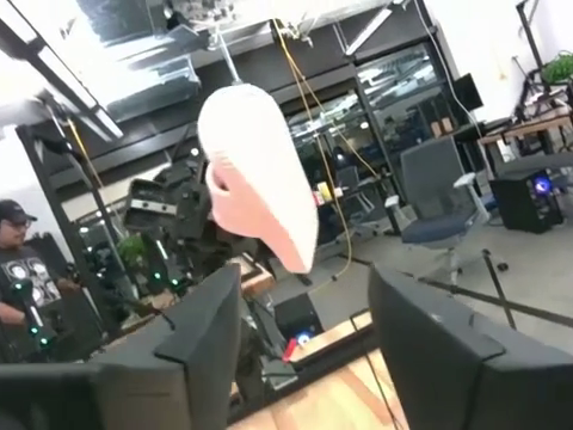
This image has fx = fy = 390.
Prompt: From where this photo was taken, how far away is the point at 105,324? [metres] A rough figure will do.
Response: Estimated at 1.79 metres.

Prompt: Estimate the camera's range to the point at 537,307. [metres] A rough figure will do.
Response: Depth: 2.20 metres.

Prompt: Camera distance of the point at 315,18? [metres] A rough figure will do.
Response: Around 4.69 metres.

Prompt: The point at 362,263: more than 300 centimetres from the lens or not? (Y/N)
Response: Y

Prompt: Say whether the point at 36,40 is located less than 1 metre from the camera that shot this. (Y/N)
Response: N

